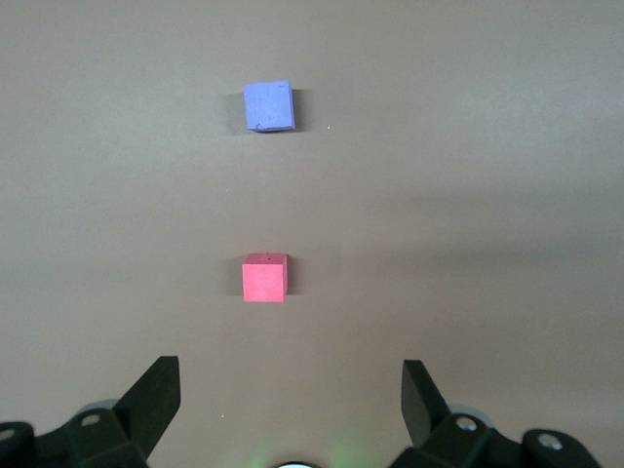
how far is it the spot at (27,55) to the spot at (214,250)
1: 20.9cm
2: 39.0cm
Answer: 2: 39.0cm
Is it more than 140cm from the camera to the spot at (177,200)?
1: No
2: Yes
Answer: 1: No
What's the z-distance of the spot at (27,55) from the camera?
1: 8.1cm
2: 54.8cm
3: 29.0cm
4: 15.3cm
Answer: 2: 54.8cm
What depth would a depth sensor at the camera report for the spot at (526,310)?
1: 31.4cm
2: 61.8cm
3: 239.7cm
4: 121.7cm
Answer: 2: 61.8cm
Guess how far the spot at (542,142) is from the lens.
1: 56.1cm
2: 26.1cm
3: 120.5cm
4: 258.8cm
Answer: 1: 56.1cm
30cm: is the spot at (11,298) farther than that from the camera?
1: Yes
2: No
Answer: 1: Yes
